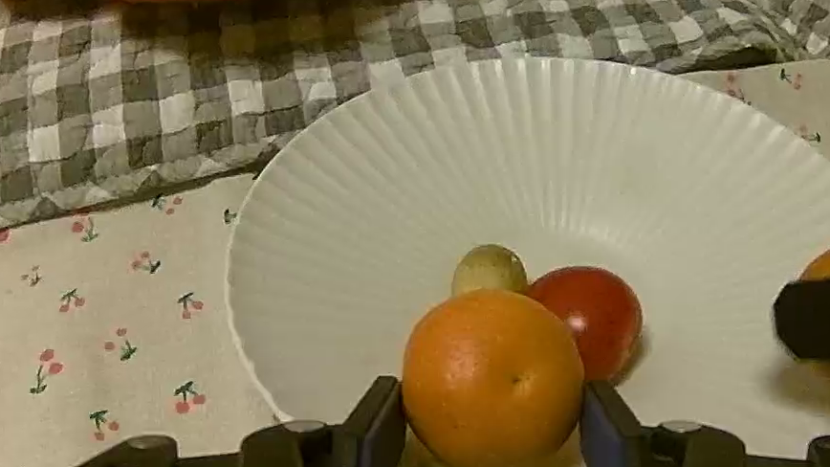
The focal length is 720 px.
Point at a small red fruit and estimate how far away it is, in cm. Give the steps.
Location: (594, 315)
Opposite edges: (563, 268), (630, 363)
Apparent size = √((630 − 563)² + (363 − 268)²) = 116 px
Actual size ≈ 3.5 cm
Depth = focal length × actual size ÷ apparent size = 720 × 3.5 ÷ 116 = 21.7 cm
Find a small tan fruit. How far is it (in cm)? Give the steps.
Location: (488, 268)
Opposite edges: (454, 271), (525, 269)
Apparent size = √((525 − 454)² + (271 − 269)²) = 71 px
Actual size ≈ 2.3 cm
Depth = focal length × actual size ÷ apparent size = 720 × 2.3 ÷ 71 = 23.3 cm
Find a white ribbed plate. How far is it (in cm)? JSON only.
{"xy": [550, 159], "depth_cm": 28.1}
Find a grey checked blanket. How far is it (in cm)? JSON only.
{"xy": [120, 82], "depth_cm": 27.7}
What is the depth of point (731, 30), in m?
0.340
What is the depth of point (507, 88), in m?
0.290
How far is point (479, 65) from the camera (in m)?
0.293
